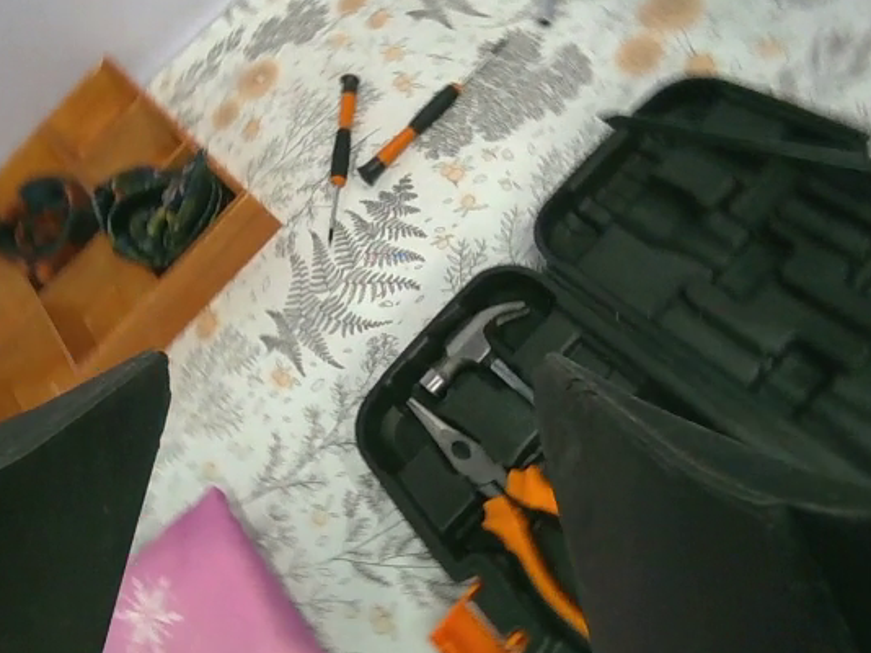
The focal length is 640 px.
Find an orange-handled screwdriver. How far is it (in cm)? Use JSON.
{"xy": [434, 108], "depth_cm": 45.1}
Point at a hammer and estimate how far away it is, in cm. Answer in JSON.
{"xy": [467, 348], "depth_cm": 35.8}
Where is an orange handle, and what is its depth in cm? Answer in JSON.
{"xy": [503, 519], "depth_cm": 31.5}
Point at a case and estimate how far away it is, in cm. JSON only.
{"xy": [710, 279], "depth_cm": 33.0}
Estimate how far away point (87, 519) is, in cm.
10.7
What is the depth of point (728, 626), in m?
0.073
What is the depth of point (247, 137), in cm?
53.1
